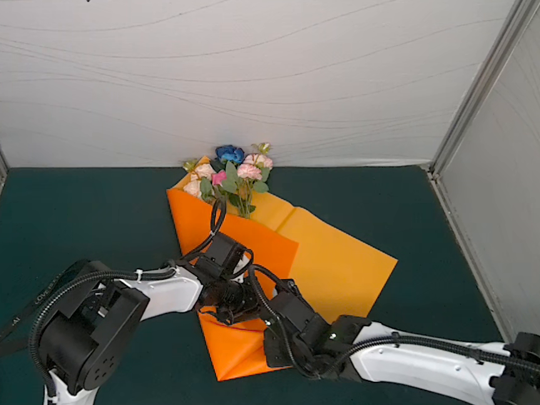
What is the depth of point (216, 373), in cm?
88.4
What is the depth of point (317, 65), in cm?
104.0
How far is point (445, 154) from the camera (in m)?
1.227
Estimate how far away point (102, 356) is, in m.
0.512
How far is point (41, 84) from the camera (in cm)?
105.8
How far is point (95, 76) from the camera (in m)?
1.047
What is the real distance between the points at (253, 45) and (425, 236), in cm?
61.3
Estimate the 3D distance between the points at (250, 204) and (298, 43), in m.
0.391
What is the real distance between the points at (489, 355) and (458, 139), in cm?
83.8
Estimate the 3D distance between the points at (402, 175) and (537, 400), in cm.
88.6
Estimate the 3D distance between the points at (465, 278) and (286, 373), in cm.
48.7
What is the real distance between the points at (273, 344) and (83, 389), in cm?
37.1
